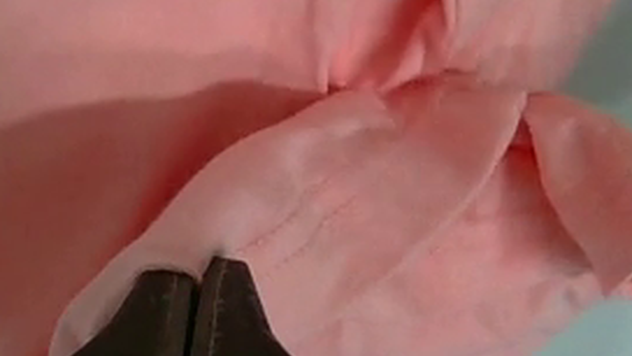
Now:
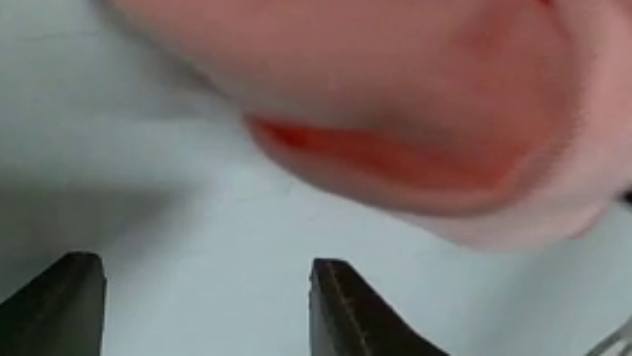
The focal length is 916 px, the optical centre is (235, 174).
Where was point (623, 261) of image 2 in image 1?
out of view
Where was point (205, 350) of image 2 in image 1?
out of view
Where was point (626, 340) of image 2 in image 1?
out of view
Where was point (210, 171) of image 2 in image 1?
out of view
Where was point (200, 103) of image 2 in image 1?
out of view
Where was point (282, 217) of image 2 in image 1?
out of view
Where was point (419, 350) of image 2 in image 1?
on the gripper
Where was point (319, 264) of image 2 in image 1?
on the gripper
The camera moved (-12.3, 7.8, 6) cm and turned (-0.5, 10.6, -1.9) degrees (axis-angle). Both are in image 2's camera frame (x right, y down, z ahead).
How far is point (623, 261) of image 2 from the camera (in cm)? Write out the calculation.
Same point in image 1: out of view, so can't triangulate
Depth by eye ~ 55.7 cm
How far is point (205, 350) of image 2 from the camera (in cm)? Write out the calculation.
Same point in image 1: out of view, so can't triangulate
Depth by eye ~ 20.8 cm
